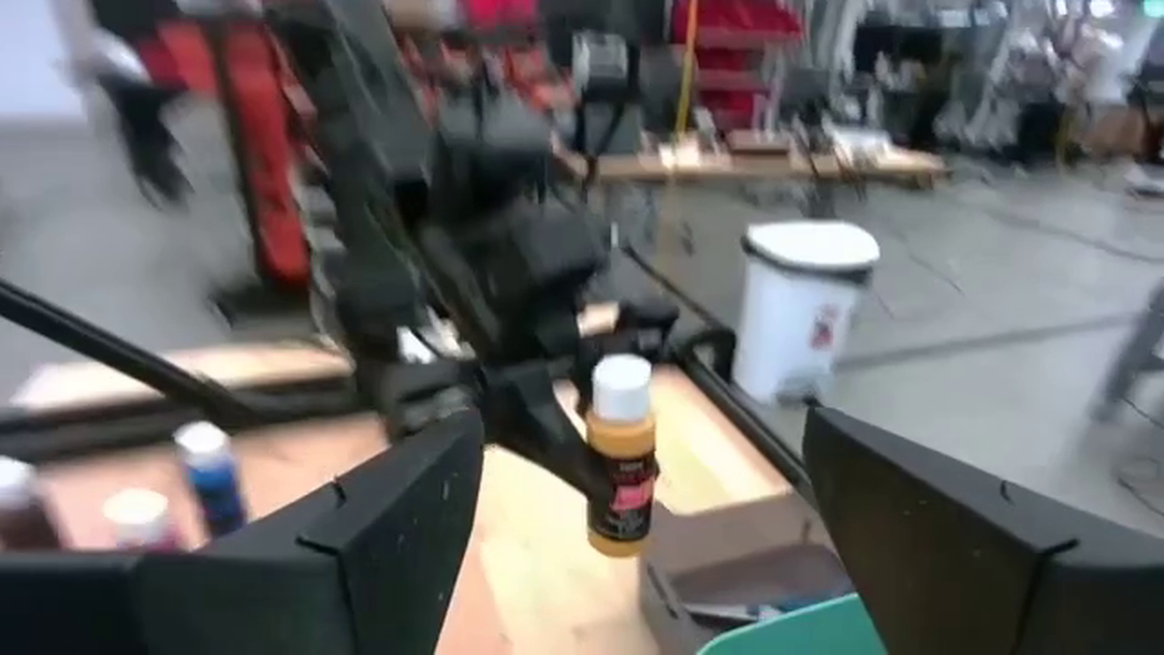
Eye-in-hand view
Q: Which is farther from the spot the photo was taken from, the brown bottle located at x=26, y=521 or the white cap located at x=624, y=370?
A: brown bottle
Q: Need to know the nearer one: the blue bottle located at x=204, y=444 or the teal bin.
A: teal bin
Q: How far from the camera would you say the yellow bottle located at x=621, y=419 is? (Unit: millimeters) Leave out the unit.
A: 270
